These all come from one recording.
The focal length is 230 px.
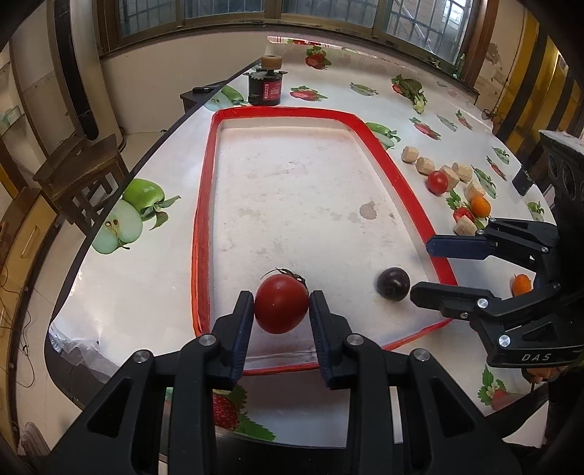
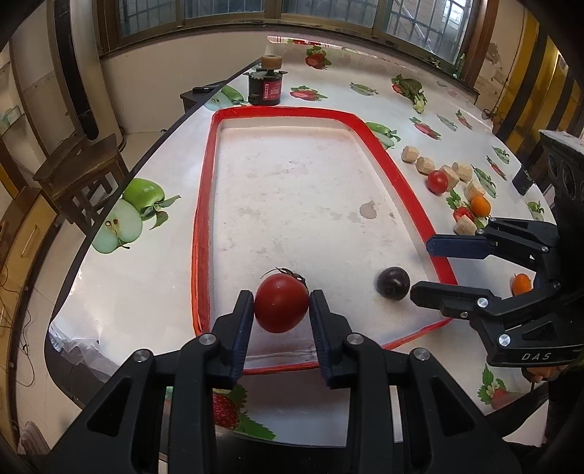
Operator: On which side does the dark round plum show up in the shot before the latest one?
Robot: right
